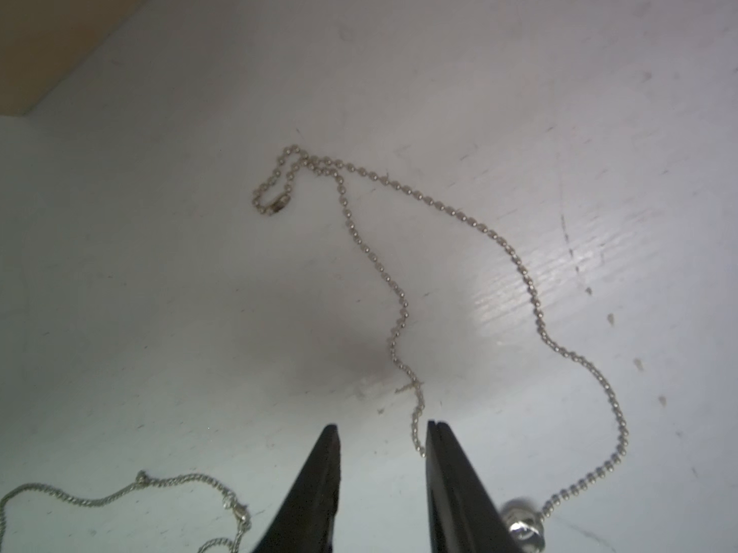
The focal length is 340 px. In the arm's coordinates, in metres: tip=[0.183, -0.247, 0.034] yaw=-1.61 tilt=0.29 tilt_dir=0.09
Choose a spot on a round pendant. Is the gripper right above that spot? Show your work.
Round pendant: at (519, 515)
Where the gripper would land: (390, 386)
Gap right in the image ≈ 0.048 m
Gap up in the image ≈ -0.049 m
Image right, in the arm's axes = (cos(yaw), sin(yaw)) = (cos(-1.61), sin(-1.61)) = (-0.039, -0.999)
Image up, in the arm's axes = (-sin(yaw), cos(yaw)) = (0.999, -0.039)
Move = gap right × image right + gap up × image up = 0.048 × (-0.039, -0.999) + (-0.049) × (0.999, -0.039) = (-0.051, -0.046) m
New position = tip + move = (0.183, -0.247) + (-0.051, -0.046) = (0.132, -0.293) m
Length of the move = √((-0.051)² + (-0.046)²) = 0.069 m
Lined up (within 0.02 m)? 0.069 ≥ 0.02, so no
